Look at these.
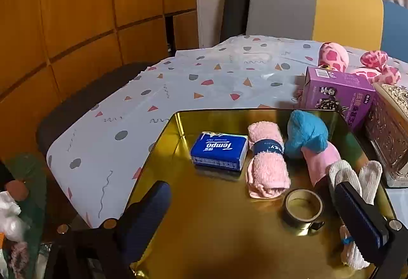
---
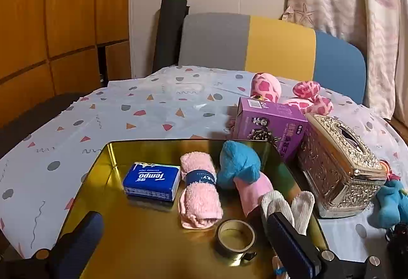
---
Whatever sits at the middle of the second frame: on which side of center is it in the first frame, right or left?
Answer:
right
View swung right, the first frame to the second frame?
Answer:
yes
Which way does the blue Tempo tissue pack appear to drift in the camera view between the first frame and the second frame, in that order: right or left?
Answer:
left
